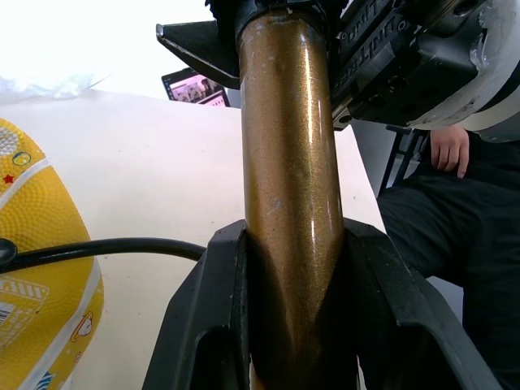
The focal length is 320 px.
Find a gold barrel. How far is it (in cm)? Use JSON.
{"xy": [291, 184], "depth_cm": 7.9}
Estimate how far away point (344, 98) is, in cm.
12.0
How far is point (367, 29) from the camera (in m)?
0.11
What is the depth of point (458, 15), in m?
0.09
